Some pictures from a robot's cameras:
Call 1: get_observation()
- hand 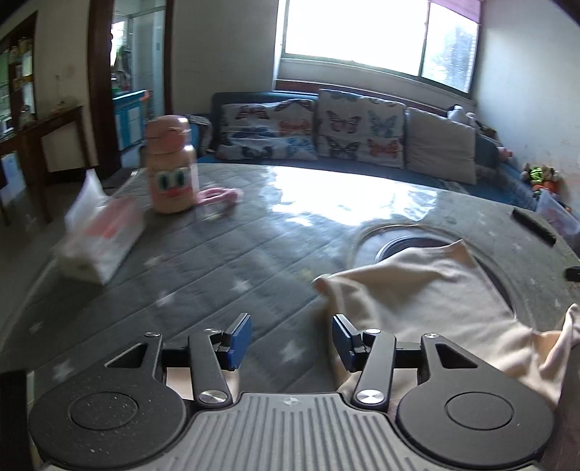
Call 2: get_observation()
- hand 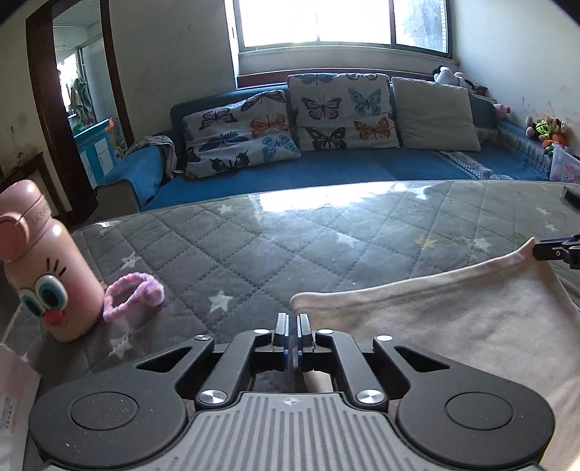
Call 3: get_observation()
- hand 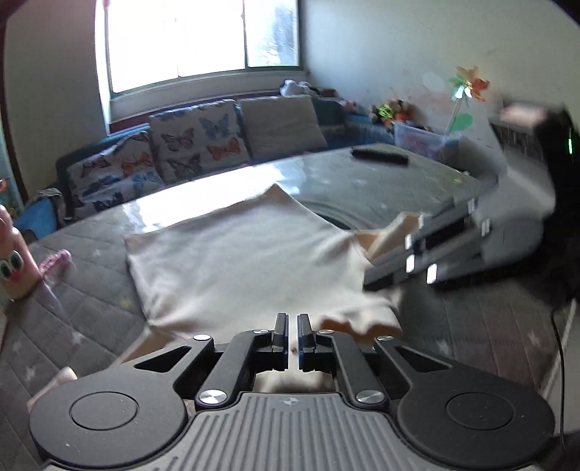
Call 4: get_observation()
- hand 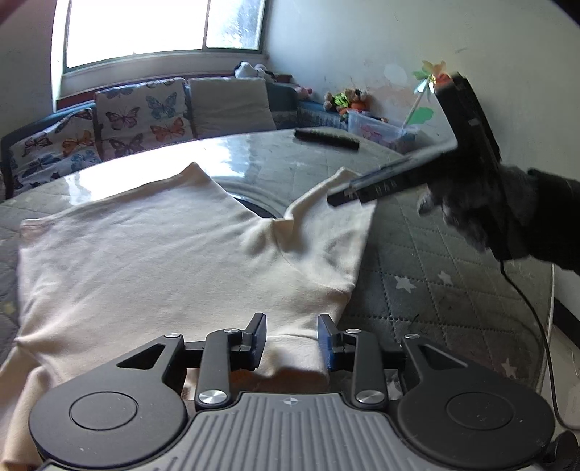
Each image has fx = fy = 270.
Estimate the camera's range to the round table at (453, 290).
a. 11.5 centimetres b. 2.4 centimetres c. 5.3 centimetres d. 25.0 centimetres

d

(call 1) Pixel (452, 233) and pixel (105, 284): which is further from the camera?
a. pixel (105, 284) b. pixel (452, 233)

b

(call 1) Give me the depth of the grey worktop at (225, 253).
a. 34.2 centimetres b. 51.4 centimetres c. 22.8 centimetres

a

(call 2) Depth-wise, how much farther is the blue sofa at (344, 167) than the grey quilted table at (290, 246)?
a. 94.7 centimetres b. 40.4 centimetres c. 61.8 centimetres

a

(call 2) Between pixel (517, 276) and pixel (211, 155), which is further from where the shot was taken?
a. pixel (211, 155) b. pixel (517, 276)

a

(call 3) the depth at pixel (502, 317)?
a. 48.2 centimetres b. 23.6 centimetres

b

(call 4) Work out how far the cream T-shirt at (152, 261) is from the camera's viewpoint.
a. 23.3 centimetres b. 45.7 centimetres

a

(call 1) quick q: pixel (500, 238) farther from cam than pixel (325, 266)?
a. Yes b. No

a

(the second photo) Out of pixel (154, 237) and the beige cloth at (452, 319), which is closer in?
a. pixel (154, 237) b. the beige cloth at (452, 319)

b

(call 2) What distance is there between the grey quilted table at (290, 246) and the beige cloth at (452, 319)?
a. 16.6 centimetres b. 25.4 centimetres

a

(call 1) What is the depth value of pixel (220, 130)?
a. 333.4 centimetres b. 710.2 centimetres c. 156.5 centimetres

c

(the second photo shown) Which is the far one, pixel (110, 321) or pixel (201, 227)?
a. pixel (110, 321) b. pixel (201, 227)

b

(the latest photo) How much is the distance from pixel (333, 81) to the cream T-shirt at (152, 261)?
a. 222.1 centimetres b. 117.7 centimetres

a

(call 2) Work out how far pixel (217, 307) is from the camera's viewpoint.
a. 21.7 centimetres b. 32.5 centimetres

a

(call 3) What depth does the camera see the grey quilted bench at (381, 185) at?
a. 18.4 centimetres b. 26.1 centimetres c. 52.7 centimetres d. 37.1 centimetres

c

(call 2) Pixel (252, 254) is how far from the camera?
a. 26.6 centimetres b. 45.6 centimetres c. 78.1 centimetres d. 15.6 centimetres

a

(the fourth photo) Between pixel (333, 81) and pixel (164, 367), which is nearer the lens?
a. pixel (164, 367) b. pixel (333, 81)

a

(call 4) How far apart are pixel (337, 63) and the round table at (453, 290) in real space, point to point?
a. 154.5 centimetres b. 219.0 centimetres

b

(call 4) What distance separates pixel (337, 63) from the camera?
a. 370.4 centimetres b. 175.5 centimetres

b

